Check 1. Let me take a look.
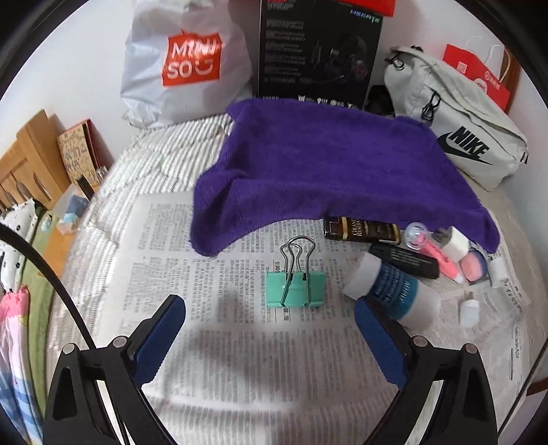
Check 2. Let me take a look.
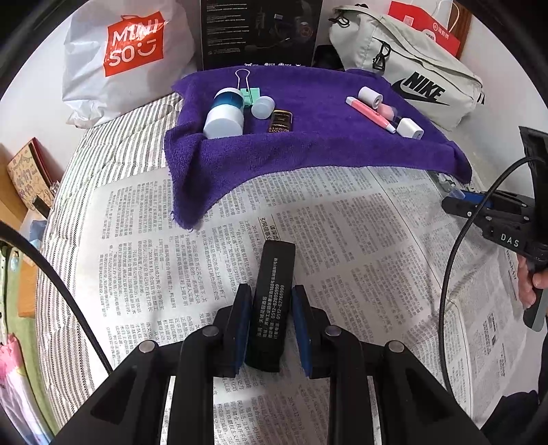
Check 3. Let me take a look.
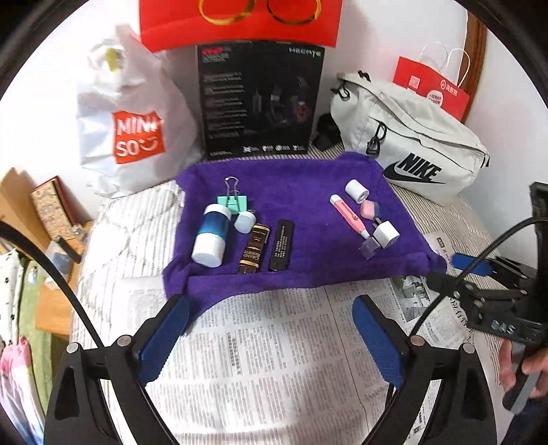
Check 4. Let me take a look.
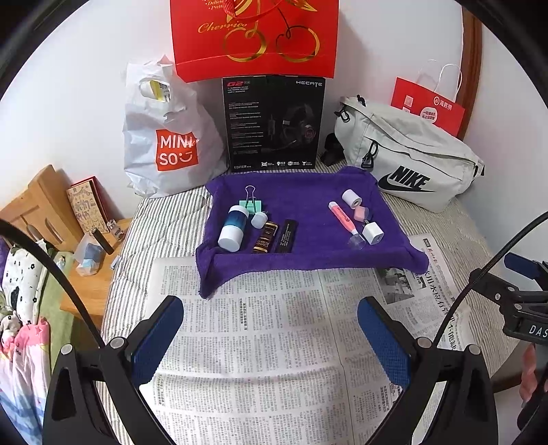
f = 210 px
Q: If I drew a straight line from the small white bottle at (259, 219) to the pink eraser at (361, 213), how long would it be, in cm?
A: 19.1
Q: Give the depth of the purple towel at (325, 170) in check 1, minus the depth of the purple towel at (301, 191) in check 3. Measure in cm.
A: -11.1
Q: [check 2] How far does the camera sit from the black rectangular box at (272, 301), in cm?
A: 11.4
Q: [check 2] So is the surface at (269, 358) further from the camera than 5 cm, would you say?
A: Yes
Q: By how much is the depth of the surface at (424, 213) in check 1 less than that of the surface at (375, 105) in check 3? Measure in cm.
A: 11.8
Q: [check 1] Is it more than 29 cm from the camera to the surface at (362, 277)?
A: No
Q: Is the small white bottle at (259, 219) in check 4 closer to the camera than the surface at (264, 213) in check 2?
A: No
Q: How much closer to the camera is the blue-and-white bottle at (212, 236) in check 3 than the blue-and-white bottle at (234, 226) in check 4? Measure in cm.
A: 9.1
